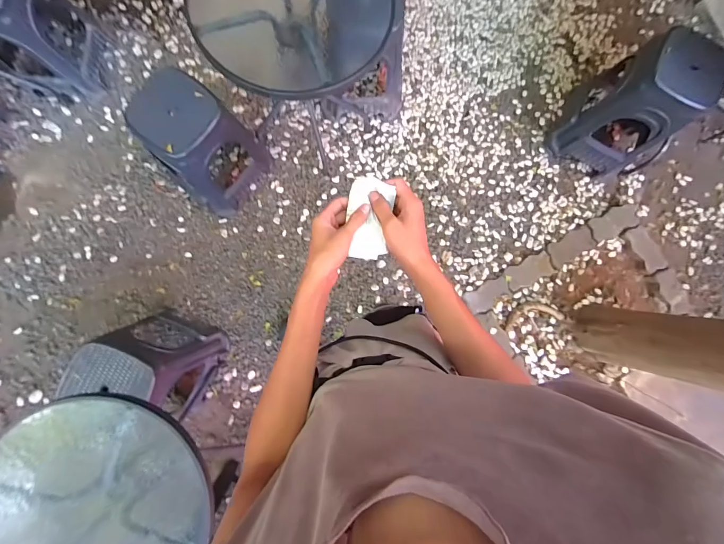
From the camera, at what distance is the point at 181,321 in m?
1.53

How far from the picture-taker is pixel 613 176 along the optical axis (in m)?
1.70

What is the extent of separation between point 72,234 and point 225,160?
80.7 cm

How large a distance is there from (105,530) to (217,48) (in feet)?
4.37

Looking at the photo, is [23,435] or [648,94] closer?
[23,435]

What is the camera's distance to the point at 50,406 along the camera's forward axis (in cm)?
85.3

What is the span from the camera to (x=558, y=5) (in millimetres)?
1825

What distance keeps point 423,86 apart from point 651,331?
1447 millimetres

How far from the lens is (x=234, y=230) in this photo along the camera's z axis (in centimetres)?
159.1

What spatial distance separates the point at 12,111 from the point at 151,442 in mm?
1922

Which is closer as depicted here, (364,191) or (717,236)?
(364,191)

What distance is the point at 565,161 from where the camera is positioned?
1689mm

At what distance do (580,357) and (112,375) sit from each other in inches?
77.31

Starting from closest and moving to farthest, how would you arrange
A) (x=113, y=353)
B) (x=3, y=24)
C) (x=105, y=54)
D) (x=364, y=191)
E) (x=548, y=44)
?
(x=364, y=191) → (x=113, y=353) → (x=3, y=24) → (x=105, y=54) → (x=548, y=44)

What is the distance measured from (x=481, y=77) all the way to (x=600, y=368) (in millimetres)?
1569

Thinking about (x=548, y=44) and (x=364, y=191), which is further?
(x=548, y=44)

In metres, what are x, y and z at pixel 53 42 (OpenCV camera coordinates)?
(-1.526, -1.132, 1.661)

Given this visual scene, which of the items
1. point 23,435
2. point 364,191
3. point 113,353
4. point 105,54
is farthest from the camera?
point 105,54

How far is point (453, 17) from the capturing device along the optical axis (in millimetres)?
1770

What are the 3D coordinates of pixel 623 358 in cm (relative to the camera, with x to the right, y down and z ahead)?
(103.9, 34.2, 133.3)

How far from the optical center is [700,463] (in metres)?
0.18

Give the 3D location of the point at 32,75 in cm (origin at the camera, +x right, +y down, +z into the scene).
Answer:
(-160.9, -96.1, 164.2)

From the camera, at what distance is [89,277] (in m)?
1.58
